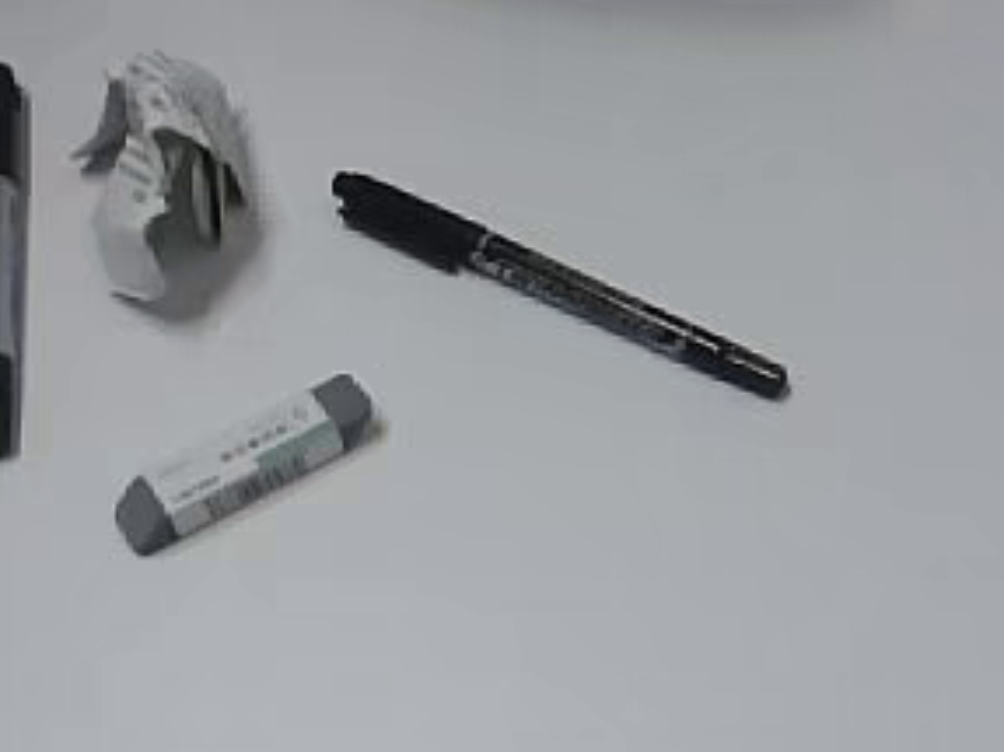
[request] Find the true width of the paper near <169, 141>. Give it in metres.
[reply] 0.040 m
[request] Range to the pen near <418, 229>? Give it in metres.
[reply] About 0.455 m.
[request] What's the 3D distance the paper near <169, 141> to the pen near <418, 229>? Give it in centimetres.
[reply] Close to 6.4 cm.
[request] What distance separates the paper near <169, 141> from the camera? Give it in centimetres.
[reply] Depth: 43.2 cm.
